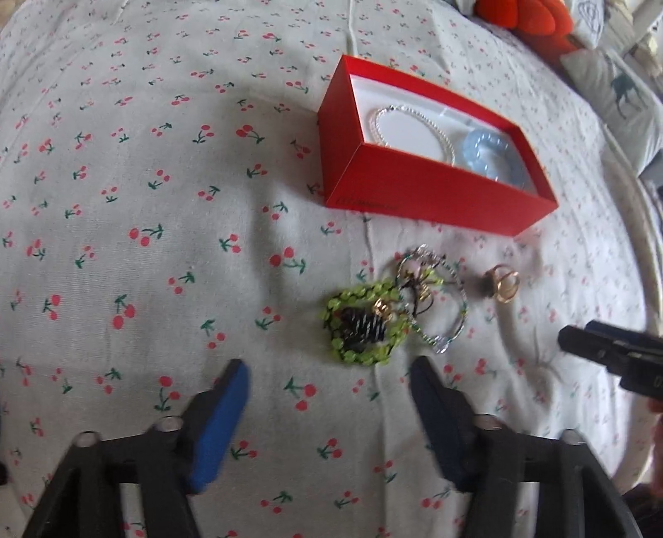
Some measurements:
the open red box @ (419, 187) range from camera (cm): 17.0
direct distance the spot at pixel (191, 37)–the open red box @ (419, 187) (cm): 26.1
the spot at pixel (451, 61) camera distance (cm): 31.4
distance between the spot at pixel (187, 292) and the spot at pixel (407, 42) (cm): 39.1
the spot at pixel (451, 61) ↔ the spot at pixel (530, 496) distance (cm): 48.4
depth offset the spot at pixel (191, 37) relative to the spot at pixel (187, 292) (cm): 6.1
